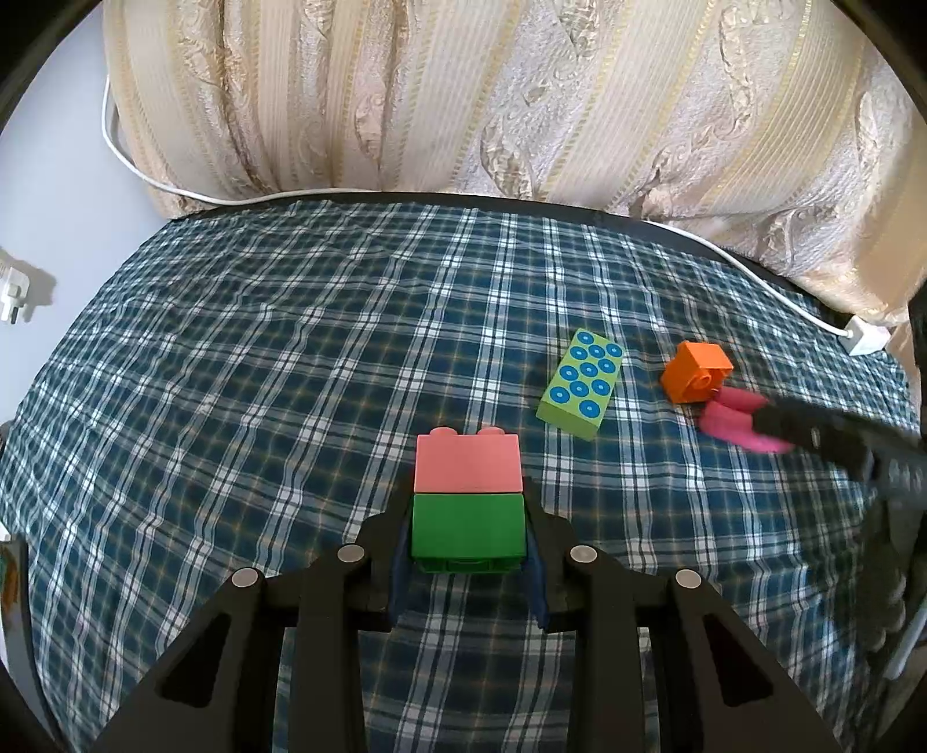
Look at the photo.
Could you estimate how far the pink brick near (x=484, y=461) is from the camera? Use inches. In camera coordinates, the pink brick near (x=484, y=461) has a depth of 4.0in.
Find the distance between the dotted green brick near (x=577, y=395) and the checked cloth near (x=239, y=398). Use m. Taking depth into account, the dotted green brick near (x=577, y=395) and the checked cloth near (x=239, y=398) are 0.176m apart.
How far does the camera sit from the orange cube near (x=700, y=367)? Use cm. The camera is separated from the orange cube near (x=700, y=367) by 15.5cm.
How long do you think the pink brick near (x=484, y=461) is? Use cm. The real-world length of the pink brick near (x=484, y=461) comes to approximately 3.1cm.
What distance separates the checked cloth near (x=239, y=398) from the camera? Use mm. Along the camera's viewing axis, the checked cloth near (x=239, y=398) is 168mm out.
